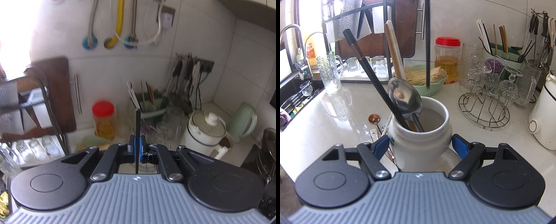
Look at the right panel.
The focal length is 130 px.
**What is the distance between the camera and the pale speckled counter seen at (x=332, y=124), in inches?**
Around 11.7 in

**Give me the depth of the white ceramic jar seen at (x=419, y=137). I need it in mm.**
Around 112 mm

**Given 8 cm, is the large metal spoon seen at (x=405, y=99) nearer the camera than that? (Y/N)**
N

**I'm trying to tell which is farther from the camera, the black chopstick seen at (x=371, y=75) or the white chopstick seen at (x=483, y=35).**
The white chopstick

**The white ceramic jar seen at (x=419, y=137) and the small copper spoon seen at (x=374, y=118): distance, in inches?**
Around 9.2 in

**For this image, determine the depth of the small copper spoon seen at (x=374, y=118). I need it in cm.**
Around 31.5 cm

